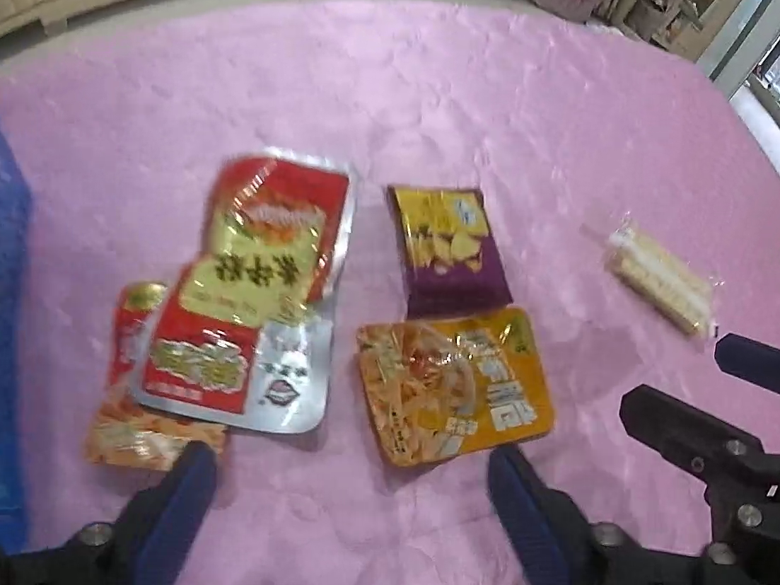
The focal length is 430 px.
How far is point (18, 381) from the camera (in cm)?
16.3
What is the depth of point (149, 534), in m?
0.073
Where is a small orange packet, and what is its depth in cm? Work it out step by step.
Location: (454, 386)
Edges: (439, 320), (471, 451)
Size in pixels = sqrt((471 - 439)^2 + (451 - 320)^2) = 135 px
Physical size ≈ 6.2 cm
Distance from the camera = focal length * physical size / size in pixels = 430 * 6.2 / 135 = 19.7 cm
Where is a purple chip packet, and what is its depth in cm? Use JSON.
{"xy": [454, 268], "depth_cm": 20.5}
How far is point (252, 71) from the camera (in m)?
0.262
